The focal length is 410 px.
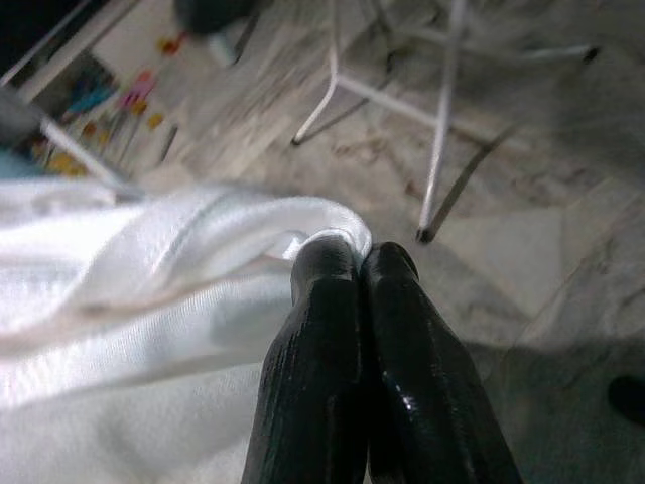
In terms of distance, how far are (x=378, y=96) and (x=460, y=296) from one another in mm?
567

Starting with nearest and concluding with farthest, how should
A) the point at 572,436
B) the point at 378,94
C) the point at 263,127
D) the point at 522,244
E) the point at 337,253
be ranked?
1. the point at 337,253
2. the point at 572,436
3. the point at 522,244
4. the point at 378,94
5. the point at 263,127

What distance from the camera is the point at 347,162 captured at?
3.611 ft

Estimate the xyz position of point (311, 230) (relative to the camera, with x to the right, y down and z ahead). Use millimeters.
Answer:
(-3, -3, 99)

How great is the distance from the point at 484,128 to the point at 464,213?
23.5 cm

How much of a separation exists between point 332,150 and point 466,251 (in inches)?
19.05

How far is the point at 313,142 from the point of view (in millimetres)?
1198

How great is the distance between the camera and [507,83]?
1.013 meters

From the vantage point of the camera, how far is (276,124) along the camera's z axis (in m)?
1.315

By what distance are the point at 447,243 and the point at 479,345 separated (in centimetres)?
22.3

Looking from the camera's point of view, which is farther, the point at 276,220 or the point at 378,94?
the point at 378,94

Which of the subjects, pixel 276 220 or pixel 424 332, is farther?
pixel 276 220

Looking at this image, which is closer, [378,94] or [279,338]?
[279,338]

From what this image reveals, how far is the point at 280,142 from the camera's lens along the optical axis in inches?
49.70

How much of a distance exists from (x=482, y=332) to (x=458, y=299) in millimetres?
78

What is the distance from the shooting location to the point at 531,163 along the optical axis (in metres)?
0.892

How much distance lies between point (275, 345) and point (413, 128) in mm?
1072

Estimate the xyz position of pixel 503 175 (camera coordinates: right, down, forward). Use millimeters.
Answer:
(394, -146, 903)

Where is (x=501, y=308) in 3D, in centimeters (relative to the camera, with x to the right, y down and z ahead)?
(34.6, 13.1, 80.2)

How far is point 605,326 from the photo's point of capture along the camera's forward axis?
0.722m

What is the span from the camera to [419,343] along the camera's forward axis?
6.2 cm

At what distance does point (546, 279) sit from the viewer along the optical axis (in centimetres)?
79.6

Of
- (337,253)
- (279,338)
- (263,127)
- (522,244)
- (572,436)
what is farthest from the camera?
(263,127)
